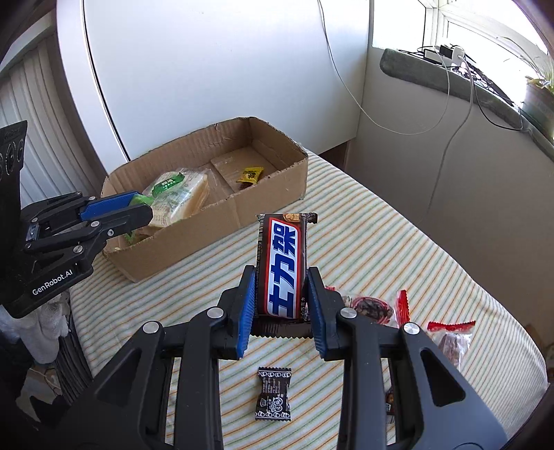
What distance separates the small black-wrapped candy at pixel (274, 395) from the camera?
5.0 inches
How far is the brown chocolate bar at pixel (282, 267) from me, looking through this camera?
4.4 inches
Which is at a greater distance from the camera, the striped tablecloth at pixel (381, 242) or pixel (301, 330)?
the striped tablecloth at pixel (381, 242)
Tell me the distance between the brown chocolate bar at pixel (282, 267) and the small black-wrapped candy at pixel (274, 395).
4.6 inches
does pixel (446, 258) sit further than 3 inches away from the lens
yes
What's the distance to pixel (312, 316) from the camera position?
3.5 inches
